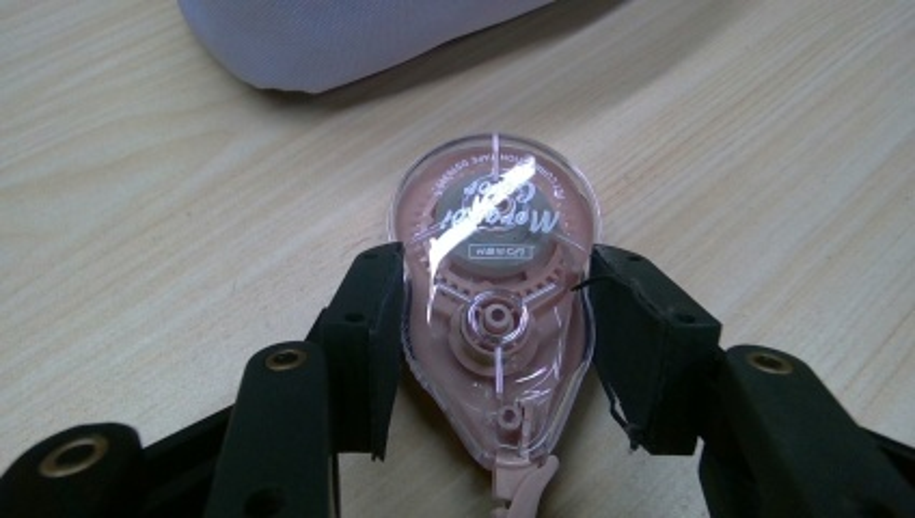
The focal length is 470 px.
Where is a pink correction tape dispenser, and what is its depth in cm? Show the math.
Position in the image: (493, 210)
Edge pixels: (409, 320), (590, 330)
Size in the image = √((590 − 409)² + (330 − 320)²) = 181 px
Actual size ≈ 3.6 cm
Depth = focal length × actual size ÷ size in the image = 470 × 3.6 ÷ 181 = 9.3 cm
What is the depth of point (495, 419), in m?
0.08
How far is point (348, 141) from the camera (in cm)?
14.3
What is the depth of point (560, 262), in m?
0.10
